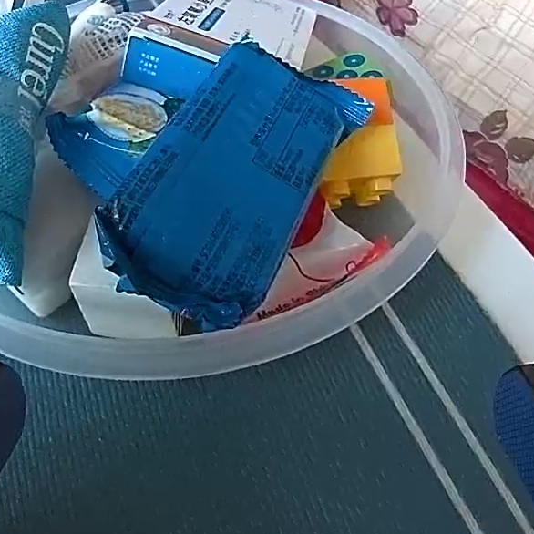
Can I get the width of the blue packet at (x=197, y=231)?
4.6 cm.
